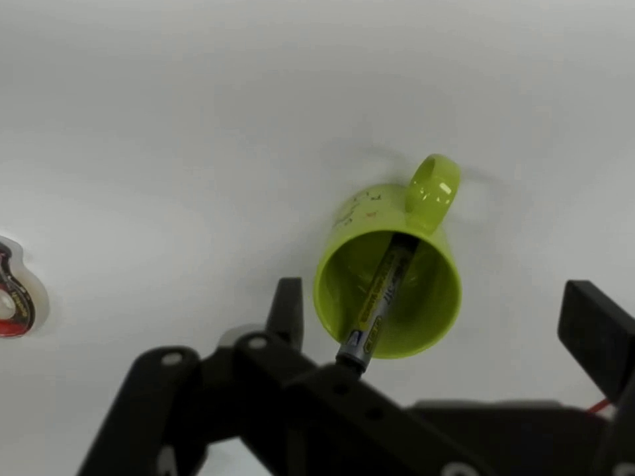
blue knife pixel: not in the image
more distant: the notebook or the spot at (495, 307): not in frame
